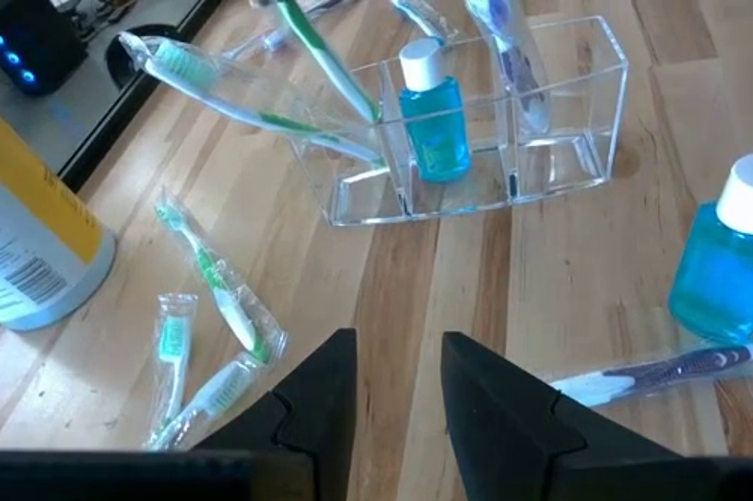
(1) Turn the picture a full 360 degrees. Is the small blue bottle near [746, 241] now to the right or left of the toothbrush near [179, 65]? Format: JSON
Solution: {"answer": "right"}
(2) If a reach ended at the small blue bottle near [746, 241] instead of the toothbrush near [179, 65], which way must the arm go to fix it, right or left? Format: JSON
Solution: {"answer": "left"}
